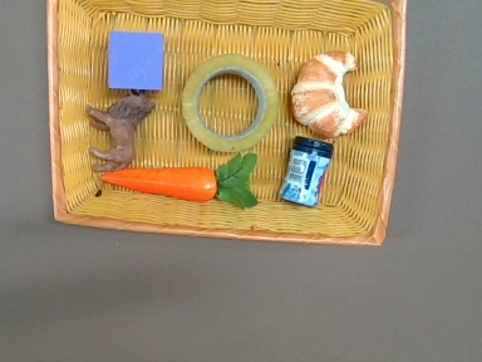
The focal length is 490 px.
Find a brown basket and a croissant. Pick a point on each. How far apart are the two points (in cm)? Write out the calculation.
Brown basket: pixel (280, 23), depth ≈ 57.6 cm
Croissant: pixel (321, 108), depth ≈ 55.7 cm
Offset in the image plane ≈ 11.5 cm
Depth offset = 57.6 - 55.7 = 1.9 cm
Straight-line distance = √(offset in the image plane² + depth offset²) = √(11.5² + 1.9²) = 11.7 cm
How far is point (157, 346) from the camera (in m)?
0.663
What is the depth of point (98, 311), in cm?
65.6
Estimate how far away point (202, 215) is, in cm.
59.1
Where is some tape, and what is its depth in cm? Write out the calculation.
Location: (237, 64)
Opposite edges: (230, 54), (230, 151)
Apparent size = 151 - 54 = 97 px
Physical size ≈ 11.4 cm
Depth = focal length × physical size / apparent size = 490 × 11.4 / 97 = 57.6 cm
